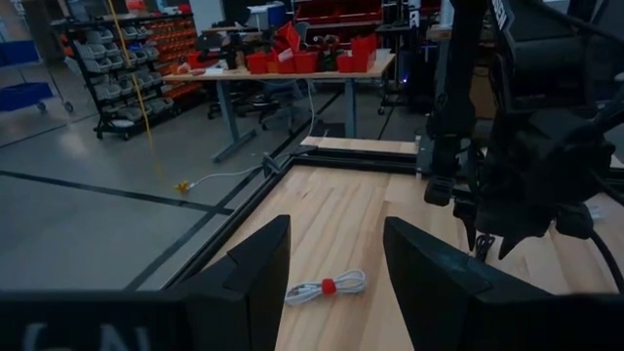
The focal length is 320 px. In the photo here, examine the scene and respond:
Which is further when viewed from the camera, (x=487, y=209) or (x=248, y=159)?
(x=248, y=159)

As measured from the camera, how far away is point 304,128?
149.77 inches

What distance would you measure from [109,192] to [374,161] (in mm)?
2927

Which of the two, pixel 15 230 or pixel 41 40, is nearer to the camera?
pixel 15 230

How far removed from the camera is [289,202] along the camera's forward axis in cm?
69.2

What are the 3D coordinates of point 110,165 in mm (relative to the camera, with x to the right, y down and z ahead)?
(-2232, -150, 3439)

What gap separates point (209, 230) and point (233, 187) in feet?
1.92

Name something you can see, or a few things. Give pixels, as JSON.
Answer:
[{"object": "red tie", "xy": [326, 286]}]

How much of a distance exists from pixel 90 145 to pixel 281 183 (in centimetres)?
431.0

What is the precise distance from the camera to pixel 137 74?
451.4cm

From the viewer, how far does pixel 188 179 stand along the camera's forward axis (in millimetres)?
2971

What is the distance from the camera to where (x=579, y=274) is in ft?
1.48

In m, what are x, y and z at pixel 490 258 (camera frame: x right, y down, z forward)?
(0.277, 0.125, 0.491)

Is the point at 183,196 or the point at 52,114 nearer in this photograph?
the point at 183,196

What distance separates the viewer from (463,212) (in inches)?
16.45

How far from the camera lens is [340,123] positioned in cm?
387.6

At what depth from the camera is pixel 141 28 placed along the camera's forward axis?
14.698 ft

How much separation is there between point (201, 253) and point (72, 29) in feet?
15.19
